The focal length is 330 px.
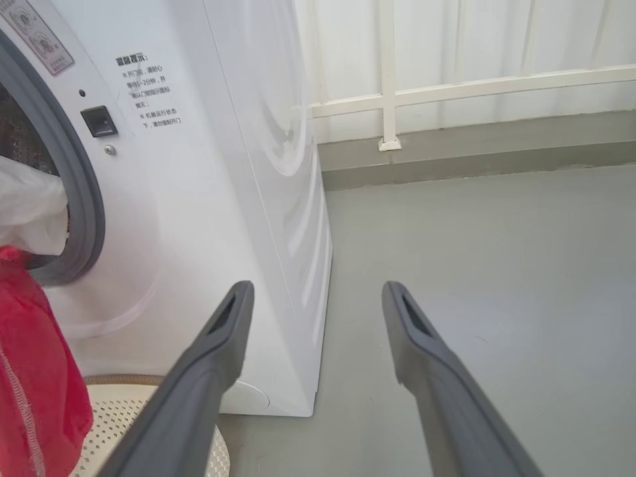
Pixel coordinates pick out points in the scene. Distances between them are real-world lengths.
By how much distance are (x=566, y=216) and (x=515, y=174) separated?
0.243 metres

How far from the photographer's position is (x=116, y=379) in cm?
43.0

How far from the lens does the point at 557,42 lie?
99.7 centimetres

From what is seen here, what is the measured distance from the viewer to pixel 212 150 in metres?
0.234

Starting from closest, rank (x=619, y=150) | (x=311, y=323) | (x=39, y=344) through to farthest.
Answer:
(x=39, y=344)
(x=311, y=323)
(x=619, y=150)

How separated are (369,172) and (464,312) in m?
0.589

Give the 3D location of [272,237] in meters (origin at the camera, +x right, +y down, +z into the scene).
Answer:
(-0.048, 0.000, 0.339)

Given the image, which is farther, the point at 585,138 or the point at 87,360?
the point at 585,138

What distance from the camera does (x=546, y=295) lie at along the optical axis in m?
0.612

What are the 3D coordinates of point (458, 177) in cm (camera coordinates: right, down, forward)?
(43.4, -18.8, 103.9)

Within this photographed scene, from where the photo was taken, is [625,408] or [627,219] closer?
[625,408]

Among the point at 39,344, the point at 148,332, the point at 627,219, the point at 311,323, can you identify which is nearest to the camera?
the point at 39,344

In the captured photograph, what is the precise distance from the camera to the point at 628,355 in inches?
19.23

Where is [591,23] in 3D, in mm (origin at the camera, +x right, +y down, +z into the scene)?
(794, -627, 971)

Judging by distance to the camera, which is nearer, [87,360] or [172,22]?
[172,22]

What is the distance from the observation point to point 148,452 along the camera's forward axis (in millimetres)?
52

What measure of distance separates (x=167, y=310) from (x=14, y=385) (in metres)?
0.139

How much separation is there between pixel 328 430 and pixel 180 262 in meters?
0.346

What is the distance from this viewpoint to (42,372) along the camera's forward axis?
0.247 metres

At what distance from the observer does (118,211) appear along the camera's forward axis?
29.4 cm

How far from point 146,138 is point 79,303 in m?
0.269

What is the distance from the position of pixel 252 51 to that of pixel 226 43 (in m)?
0.065

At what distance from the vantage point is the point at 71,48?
21.9 cm
